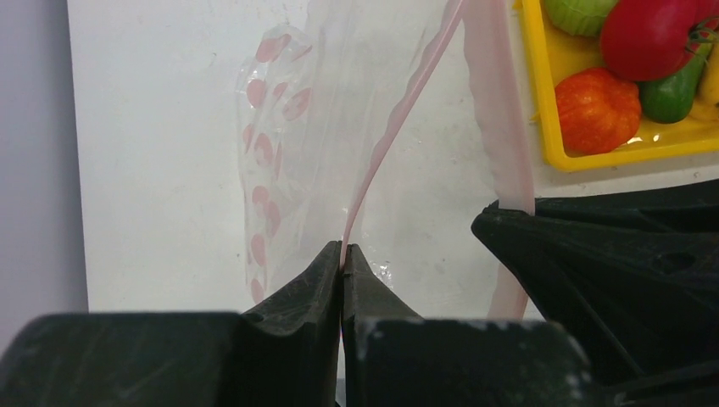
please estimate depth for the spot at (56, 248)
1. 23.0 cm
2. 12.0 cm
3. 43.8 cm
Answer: 3. 43.8 cm
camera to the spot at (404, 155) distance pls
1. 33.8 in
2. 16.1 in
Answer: 2. 16.1 in
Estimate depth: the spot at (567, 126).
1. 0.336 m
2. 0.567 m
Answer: 1. 0.336 m
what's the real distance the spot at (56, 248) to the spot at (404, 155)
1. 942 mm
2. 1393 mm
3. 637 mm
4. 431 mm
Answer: 4. 431 mm
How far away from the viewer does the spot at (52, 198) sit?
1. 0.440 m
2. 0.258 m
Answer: 1. 0.440 m
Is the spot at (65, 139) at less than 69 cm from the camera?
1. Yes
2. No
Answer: 1. Yes
